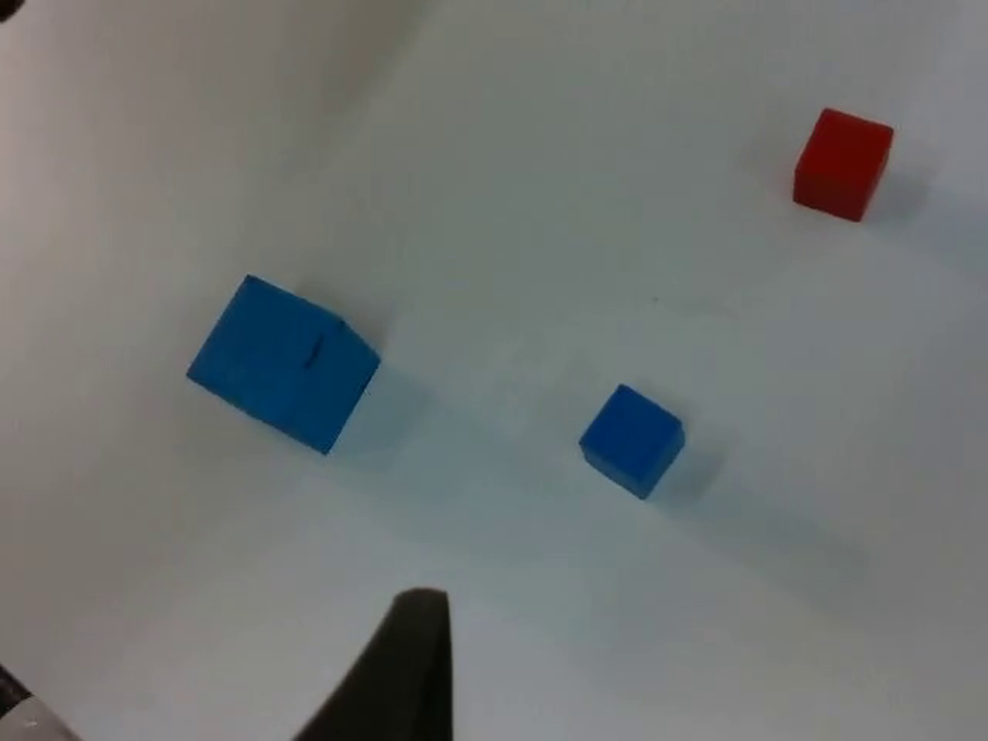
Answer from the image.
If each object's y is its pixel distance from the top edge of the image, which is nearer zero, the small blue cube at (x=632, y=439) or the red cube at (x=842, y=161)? the red cube
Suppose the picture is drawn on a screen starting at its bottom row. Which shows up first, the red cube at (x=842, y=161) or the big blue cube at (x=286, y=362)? the big blue cube
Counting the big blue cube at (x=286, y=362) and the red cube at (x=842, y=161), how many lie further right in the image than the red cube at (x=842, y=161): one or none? none
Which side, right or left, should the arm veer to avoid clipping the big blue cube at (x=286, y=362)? right
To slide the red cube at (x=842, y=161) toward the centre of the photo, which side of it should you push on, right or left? right
